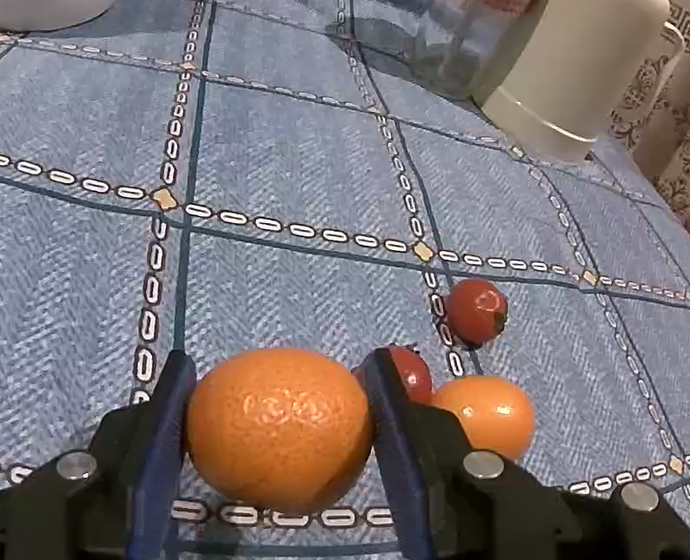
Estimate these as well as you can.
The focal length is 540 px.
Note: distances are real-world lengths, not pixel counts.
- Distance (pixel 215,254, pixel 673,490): 0.25 m
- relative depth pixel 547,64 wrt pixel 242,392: 0.29 m
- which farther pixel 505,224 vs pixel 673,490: Pixel 505,224
